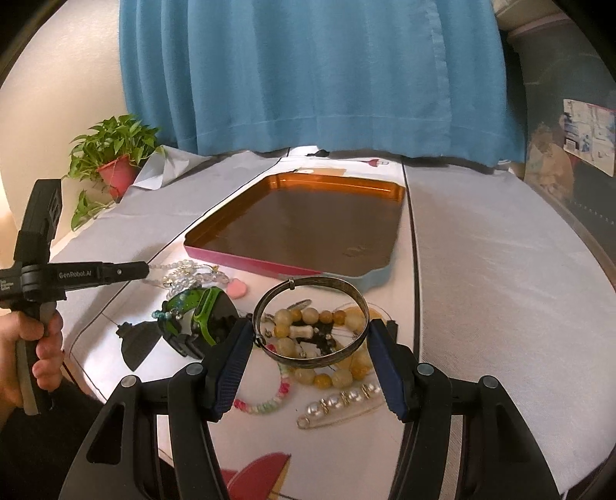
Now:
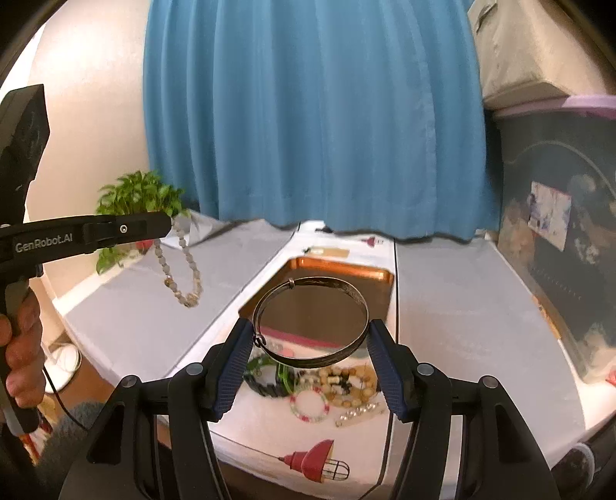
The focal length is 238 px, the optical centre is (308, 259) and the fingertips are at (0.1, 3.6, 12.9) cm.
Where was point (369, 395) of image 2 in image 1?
[366, 365]
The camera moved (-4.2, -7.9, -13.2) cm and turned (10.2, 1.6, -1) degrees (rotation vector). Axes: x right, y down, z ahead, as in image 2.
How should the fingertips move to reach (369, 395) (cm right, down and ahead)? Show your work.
Same point in image 1: (366, 365)
Lens distortion: too large to triangulate
Estimated depth ≈ 26.1 cm
Right of the camera ≈ 7.8 cm
Down from the camera ≈ 17.3 cm
Offset = (right, down, depth) - fingertips = (7.8, 17.3, 26.1) - (0.1, 3.6, 12.9) = (7.7, 13.7, 13.2) cm
Between the fingers? no
